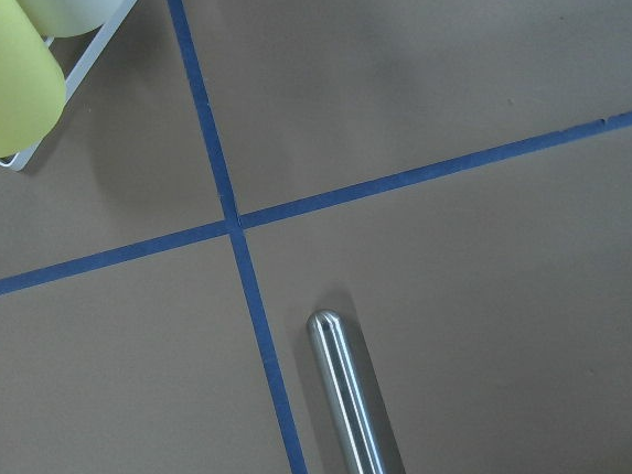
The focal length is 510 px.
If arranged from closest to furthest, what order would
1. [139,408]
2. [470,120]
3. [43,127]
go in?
1. [43,127]
2. [139,408]
3. [470,120]

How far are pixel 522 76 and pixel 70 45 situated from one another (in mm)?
307

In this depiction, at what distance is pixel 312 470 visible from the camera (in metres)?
0.33

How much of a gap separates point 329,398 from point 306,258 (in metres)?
0.09

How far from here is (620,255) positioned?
354 millimetres

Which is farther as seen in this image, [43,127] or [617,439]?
[617,439]

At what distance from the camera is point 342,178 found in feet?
1.14

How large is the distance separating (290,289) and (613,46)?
28.3cm

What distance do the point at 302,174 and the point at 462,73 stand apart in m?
0.13

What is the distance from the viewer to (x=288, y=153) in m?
0.35

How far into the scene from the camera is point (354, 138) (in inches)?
13.78

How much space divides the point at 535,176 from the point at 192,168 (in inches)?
9.19

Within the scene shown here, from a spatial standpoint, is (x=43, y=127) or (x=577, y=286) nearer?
(x=43, y=127)

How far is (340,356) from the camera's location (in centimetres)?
33.2

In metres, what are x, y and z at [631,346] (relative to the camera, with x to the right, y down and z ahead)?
(0.213, 0.074, 0.350)

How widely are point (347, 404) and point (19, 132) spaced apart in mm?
243

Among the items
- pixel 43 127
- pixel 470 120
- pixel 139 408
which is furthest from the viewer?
pixel 470 120

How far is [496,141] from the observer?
0.35 m

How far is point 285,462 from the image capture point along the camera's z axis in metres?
0.33

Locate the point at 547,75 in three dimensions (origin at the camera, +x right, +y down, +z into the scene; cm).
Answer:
(16.1, -11.2, 36.0)

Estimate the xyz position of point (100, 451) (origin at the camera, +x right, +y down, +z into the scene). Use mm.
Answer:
(-139, 139, 327)

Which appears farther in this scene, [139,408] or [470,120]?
[470,120]

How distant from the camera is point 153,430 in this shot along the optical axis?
0.33 meters
